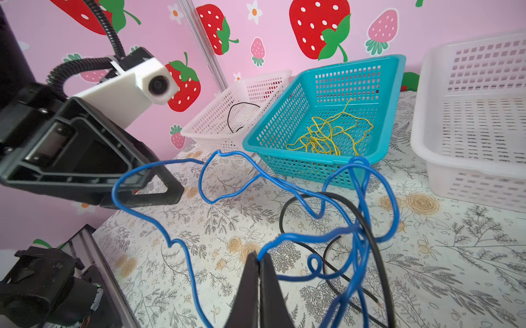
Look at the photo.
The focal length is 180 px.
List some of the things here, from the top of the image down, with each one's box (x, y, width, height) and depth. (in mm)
teal plastic basket: [243, 55, 162, 128]; 480 mm
white plastic basket: [181, 71, 110, 81]; 692 mm
yellow cable: [285, 99, 89, 57]; 462 mm

